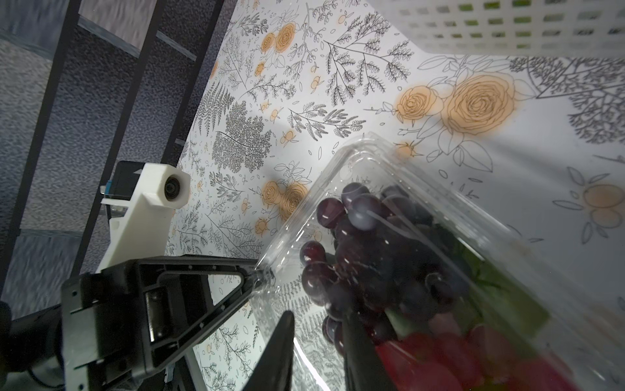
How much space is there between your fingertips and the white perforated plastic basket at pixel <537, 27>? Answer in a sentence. I'd put it at 16.6 centimeters.
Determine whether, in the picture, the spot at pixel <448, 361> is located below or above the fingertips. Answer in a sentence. In the picture, the spot at pixel <448, 361> is below the fingertips.
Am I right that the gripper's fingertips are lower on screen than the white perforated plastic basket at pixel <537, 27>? Yes.
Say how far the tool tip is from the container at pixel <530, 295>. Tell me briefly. My estimate: 12.0 centimeters.
